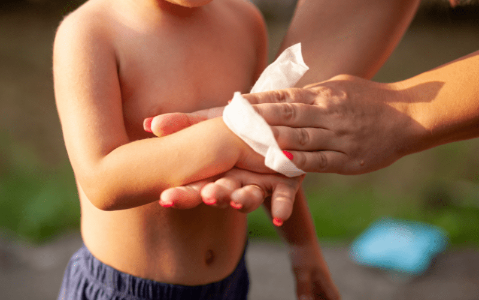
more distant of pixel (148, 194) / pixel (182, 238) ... pixel (182, 238)
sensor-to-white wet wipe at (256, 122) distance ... 56.2 cm
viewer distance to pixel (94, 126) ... 57.5 cm
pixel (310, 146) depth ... 62.6 cm
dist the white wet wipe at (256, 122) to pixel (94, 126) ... 17.7 cm
